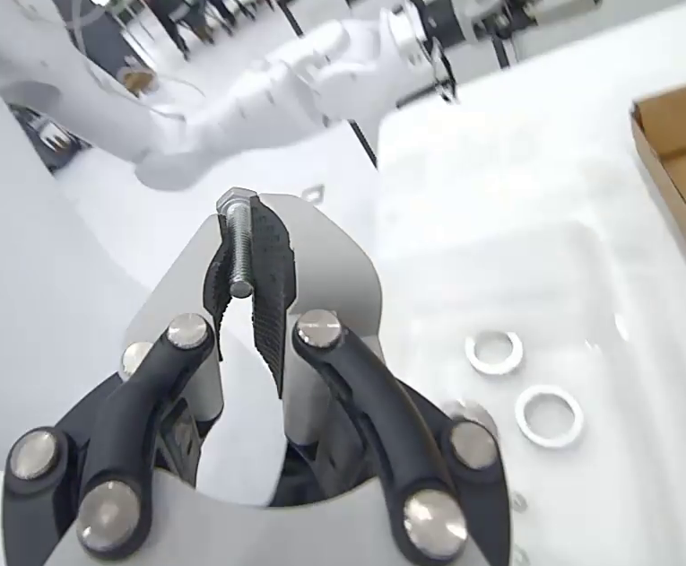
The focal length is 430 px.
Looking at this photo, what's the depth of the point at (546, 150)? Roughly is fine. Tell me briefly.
It's roughly 539 millimetres from the lens.
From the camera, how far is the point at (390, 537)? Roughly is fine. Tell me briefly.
About 63 millimetres from the camera.
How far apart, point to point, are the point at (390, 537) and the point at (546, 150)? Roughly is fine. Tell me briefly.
I'd say 567 millimetres.
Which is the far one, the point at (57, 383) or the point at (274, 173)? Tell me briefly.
The point at (274, 173) sits farther back.
